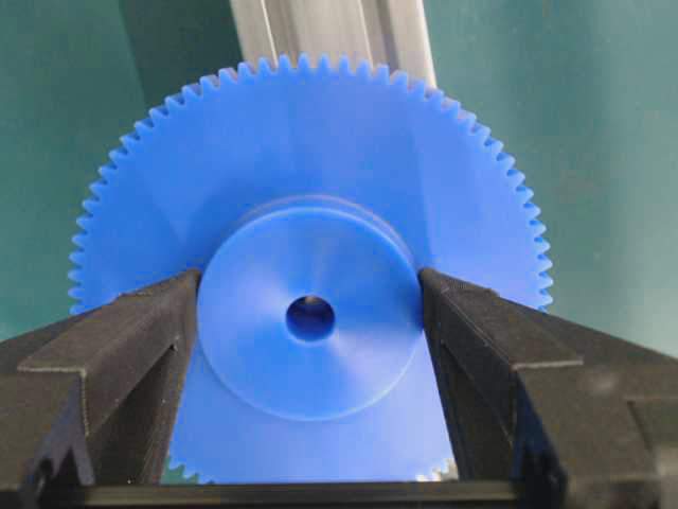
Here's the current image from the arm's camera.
If you measured straight from the point at (663,361) to the large gear at (319,159) with a ruler, what would you get?
90 mm.
If you measured straight from the point at (413,235) to the point at (355,372) with a ruler, what would you get?
36 mm.
If you measured straight from the point at (386,343) to the point at (111,97) with a ruler, what would you get?
159 mm.
If you measured straight from the point at (377,345) to the point at (649,76) with a ruler, what would you get?
154 mm.
Give the depth of the point at (355,372) relative to the camera.
159 mm.
370 mm — is the large gear at (319,159) closer than that to the camera?
Yes.
What's the z-distance of the point at (649,76) from the camera?
236 mm.
Find the distance between the point at (663,361) and the camera.
92 mm.
